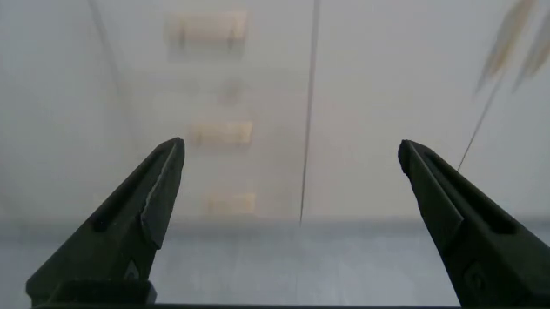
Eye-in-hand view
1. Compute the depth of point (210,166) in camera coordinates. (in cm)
71.5
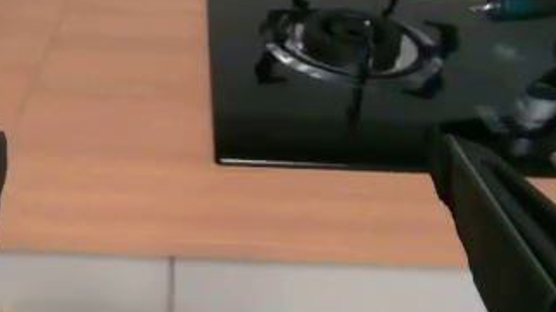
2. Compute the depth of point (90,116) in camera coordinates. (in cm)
52.8
